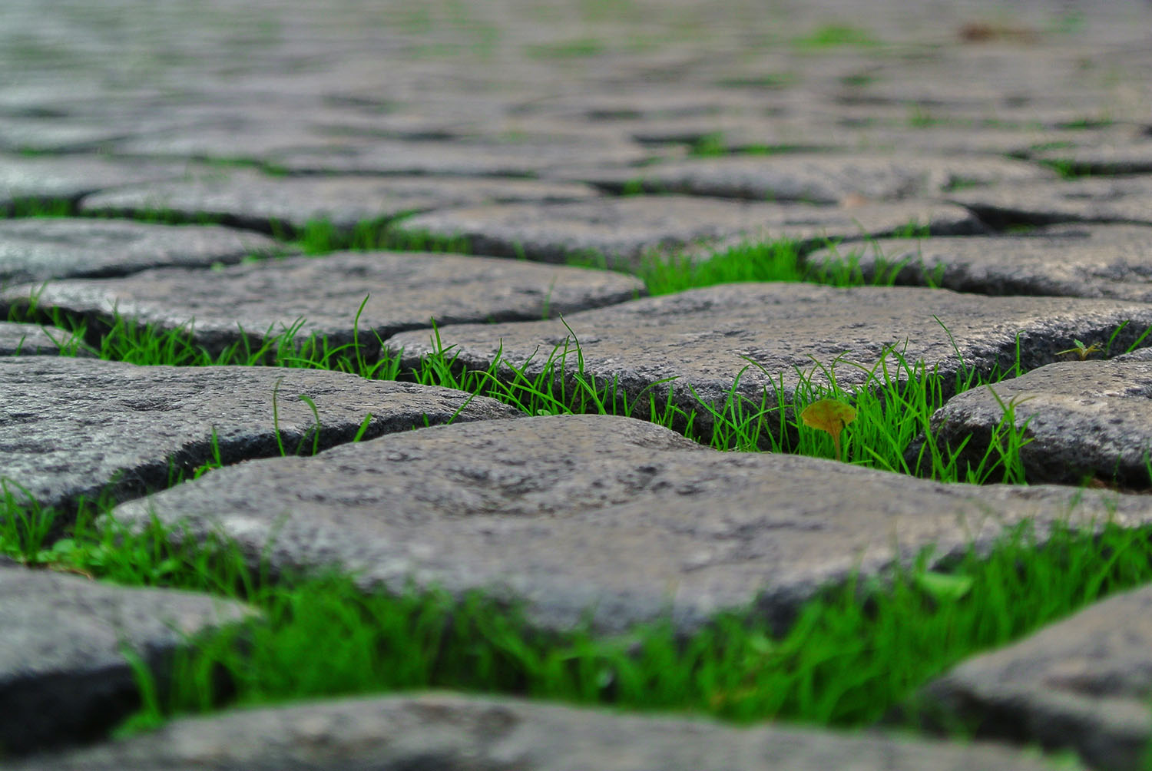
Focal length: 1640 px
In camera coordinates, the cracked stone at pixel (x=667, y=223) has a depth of 40.4cm.
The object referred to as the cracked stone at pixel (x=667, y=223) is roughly 14.0cm long.
